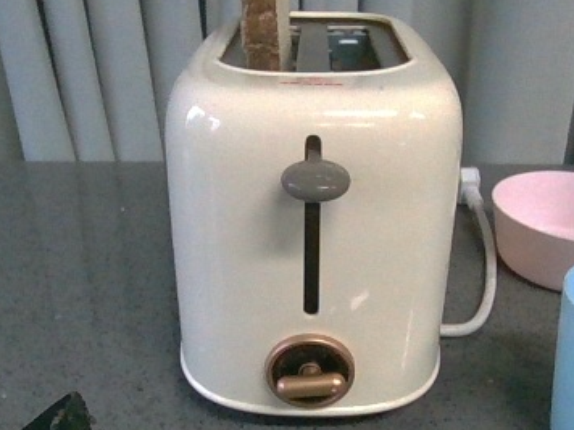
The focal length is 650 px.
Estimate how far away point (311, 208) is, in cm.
24.2
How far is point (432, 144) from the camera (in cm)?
24.7
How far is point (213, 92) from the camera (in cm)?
24.8
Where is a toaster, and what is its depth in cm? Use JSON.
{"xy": [313, 173], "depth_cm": 22.1}
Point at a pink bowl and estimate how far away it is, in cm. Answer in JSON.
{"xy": [557, 218], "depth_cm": 49.1}
